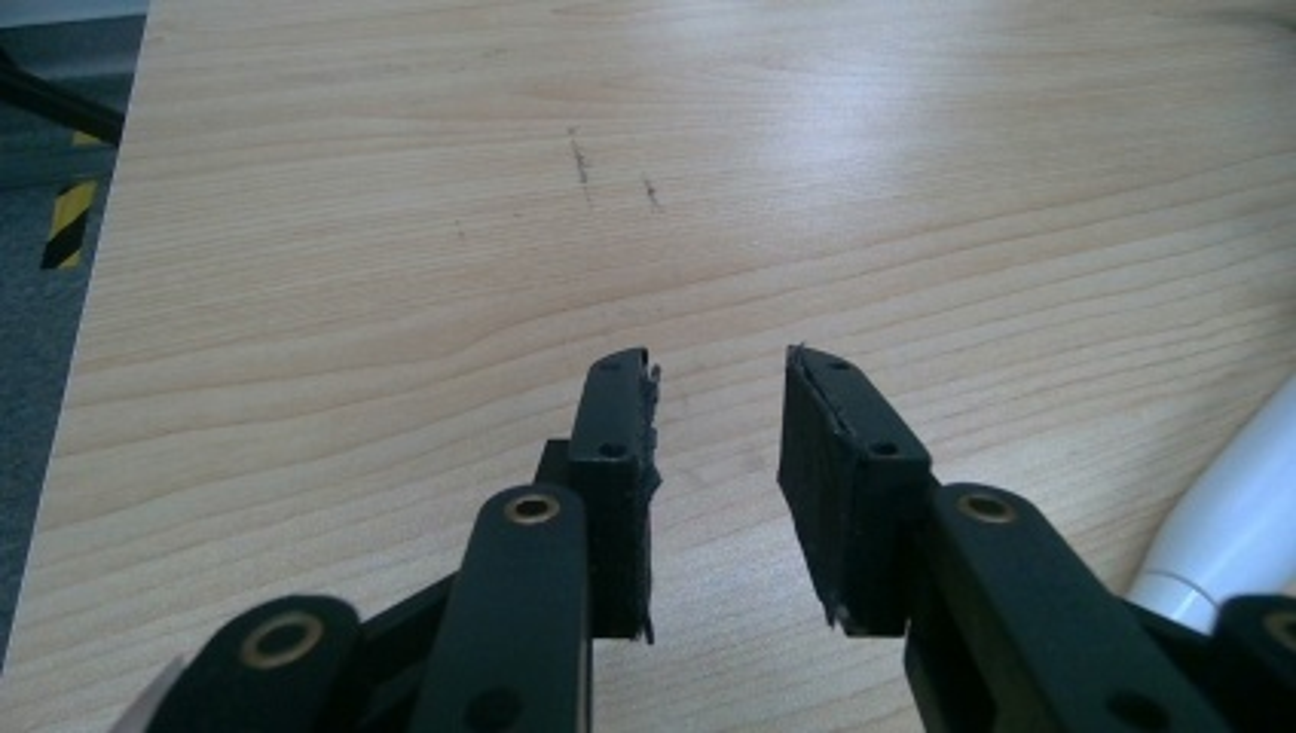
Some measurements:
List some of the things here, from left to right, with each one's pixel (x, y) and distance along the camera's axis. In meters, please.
yellow black striped tape: [65, 242], 0.993 m
white plastic bottle: [1233, 532], 0.155 m

